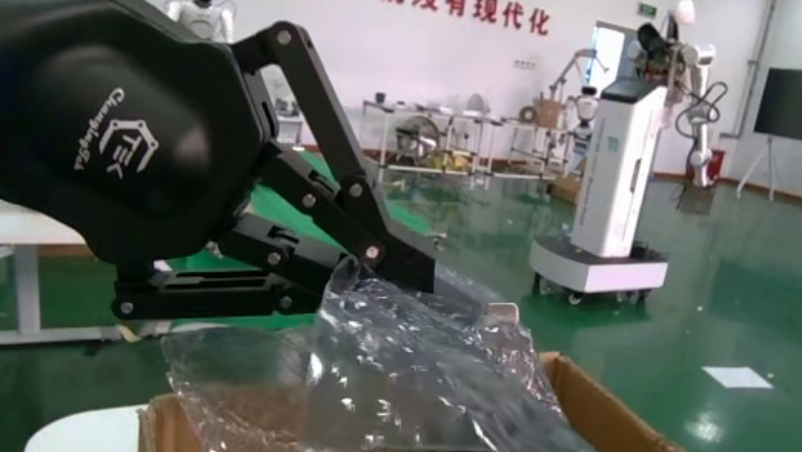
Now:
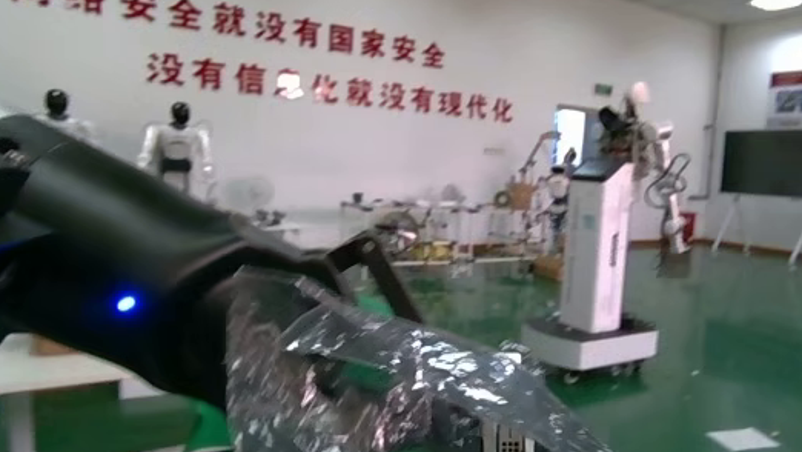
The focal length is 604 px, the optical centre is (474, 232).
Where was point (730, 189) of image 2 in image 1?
[764, 130]
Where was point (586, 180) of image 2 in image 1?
[616, 100]
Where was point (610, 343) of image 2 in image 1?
[619, 269]
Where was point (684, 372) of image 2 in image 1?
[689, 307]
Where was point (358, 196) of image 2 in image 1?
[381, 96]
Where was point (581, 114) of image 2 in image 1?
[620, 35]
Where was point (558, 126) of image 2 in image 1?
[595, 45]
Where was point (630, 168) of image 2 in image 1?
[664, 92]
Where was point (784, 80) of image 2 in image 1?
out of view
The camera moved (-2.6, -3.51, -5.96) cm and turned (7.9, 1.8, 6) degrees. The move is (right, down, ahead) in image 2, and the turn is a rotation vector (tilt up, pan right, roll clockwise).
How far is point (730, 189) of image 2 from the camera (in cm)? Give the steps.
In image 1: (764, 130)
Lens distortion: small
Without the rotation = (764, 130) rotated by (-7.9, -1.8, -6) degrees = (729, 187)
Parallax in y = 187 - 189 = -2 px, too small to triangulate
Estimated depth ≈ 769.3 cm
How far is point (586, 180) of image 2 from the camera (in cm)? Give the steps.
In image 1: (616, 100)
Lens distortion: small
Without the rotation = (616, 100) rotated by (-7.9, -1.8, -6) degrees = (583, 173)
Parallax in y = 173 - 180 = -7 px, too small to triangulate
Estimated depth ≈ 330.0 cm
